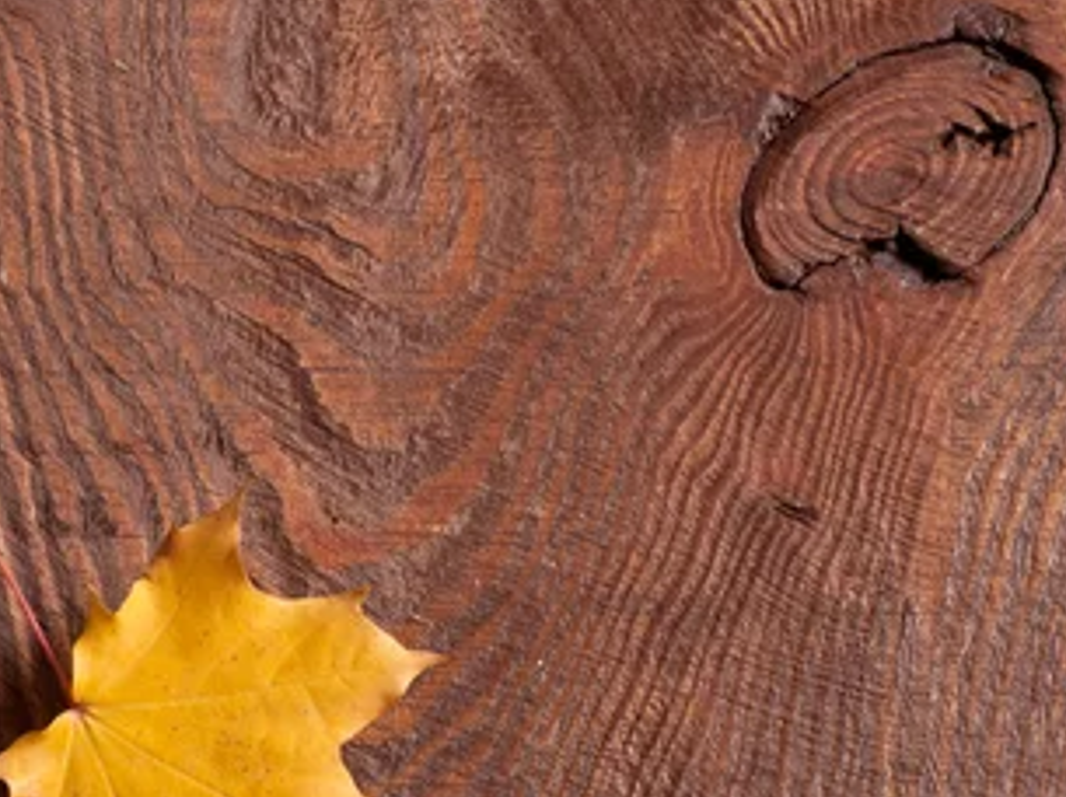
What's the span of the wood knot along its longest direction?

About 5 cm.

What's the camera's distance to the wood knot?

About 46 cm.

